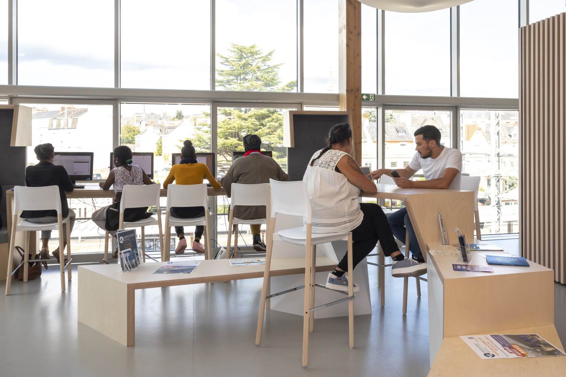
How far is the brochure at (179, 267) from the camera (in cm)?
353.7
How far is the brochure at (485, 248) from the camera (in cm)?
272.5
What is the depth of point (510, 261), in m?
2.32
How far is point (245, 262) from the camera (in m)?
3.73
